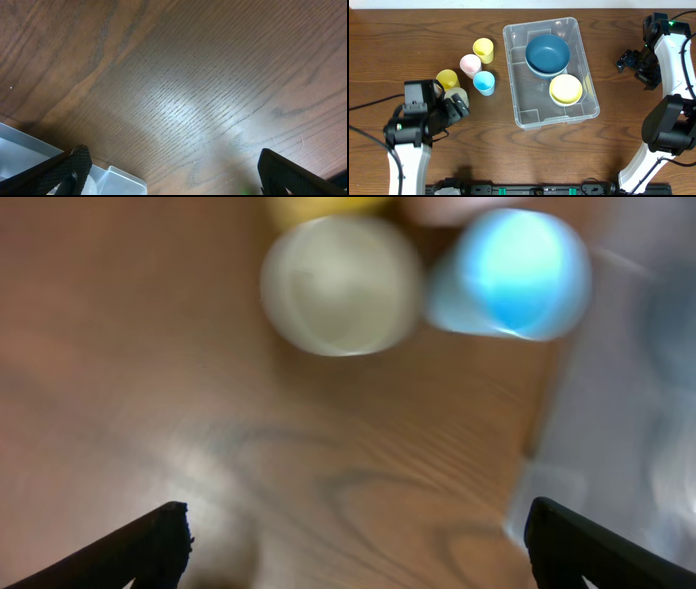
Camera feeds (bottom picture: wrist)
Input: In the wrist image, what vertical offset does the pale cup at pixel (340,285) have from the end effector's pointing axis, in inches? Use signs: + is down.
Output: -1.0
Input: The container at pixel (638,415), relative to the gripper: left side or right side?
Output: right
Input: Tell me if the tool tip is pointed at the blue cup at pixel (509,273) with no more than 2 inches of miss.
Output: No
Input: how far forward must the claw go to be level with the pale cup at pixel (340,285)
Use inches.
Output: 8.4
